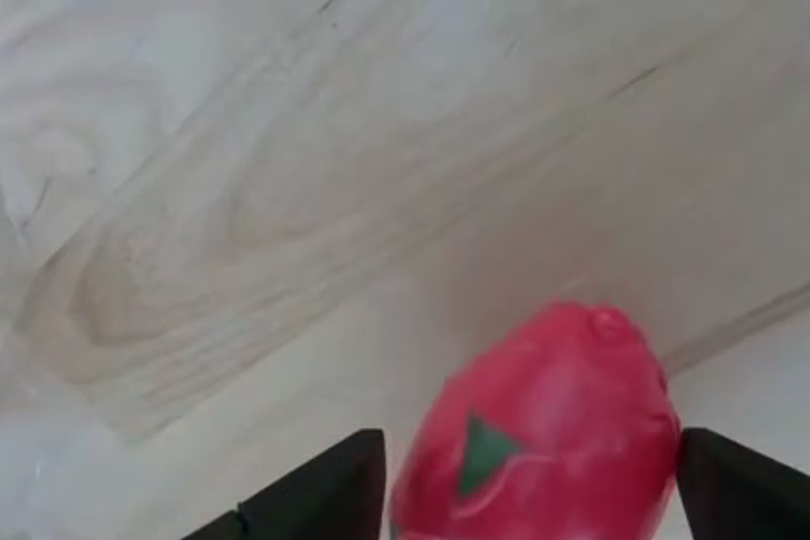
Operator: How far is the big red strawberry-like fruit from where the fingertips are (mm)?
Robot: 12 mm
